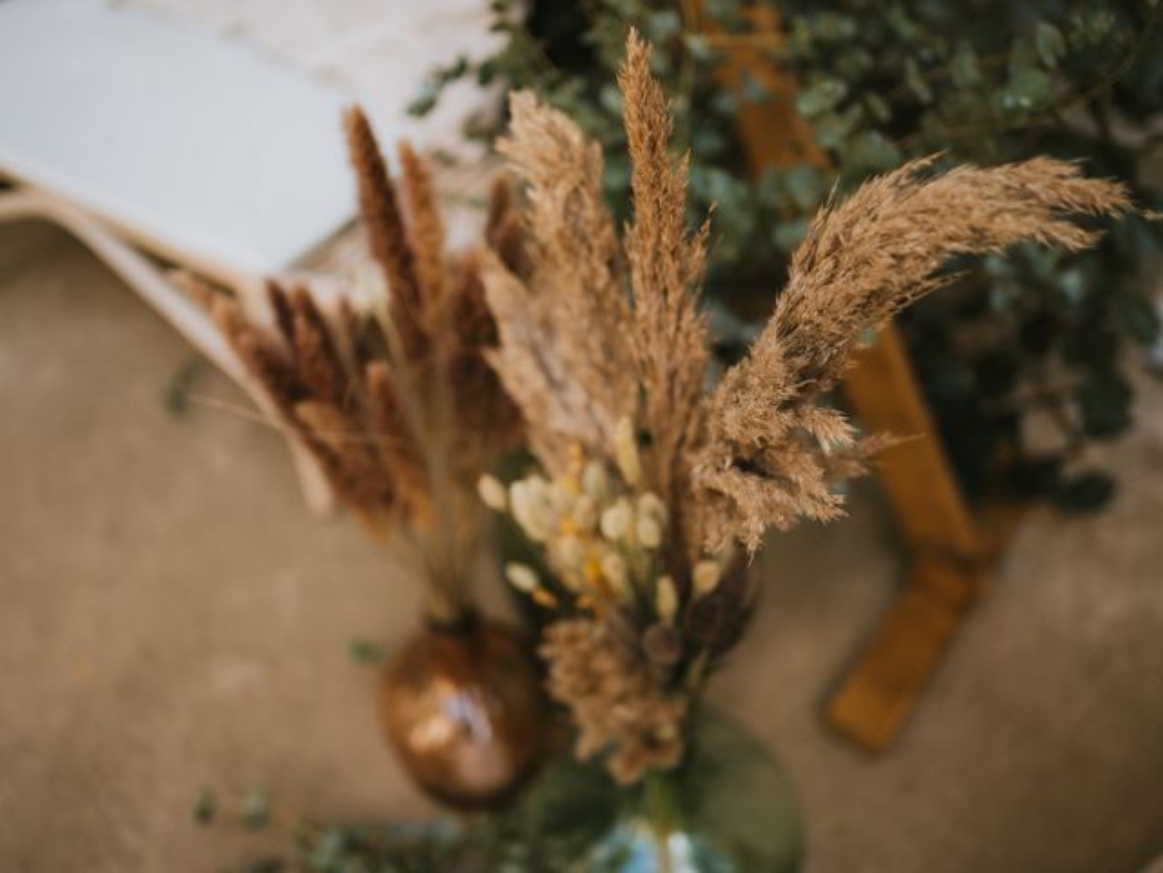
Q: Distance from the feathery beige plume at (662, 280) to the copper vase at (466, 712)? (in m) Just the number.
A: 0.474
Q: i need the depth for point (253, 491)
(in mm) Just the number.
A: 1354
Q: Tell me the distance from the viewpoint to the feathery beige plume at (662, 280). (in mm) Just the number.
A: 745
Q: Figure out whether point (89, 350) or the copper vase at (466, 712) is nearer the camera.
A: copper vase at (466, 712)
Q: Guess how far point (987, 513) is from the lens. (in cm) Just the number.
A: 134.5
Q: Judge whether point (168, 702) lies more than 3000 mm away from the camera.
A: No
